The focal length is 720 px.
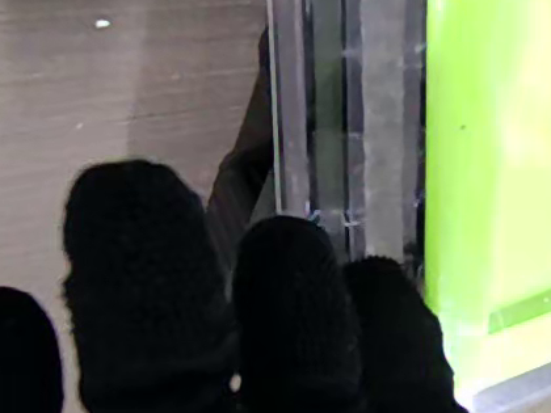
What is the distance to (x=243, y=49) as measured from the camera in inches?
8.50

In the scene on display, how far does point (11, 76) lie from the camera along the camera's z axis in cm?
18.5

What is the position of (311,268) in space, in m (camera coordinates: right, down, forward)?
(0.006, 0.010, 0.109)

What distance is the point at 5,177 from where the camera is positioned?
0.209 metres

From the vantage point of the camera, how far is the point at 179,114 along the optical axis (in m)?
0.224

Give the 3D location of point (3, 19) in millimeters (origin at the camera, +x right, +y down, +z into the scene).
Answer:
(-62, -42, 172)

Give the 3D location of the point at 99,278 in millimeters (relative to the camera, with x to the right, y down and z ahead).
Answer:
(-21, 9, 87)

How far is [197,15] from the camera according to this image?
7.81 inches

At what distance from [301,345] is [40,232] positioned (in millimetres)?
152

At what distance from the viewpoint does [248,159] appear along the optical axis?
0.252 m

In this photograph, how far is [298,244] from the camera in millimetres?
110

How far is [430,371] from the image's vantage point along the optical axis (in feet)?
0.399

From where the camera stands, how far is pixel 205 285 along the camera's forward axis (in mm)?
90
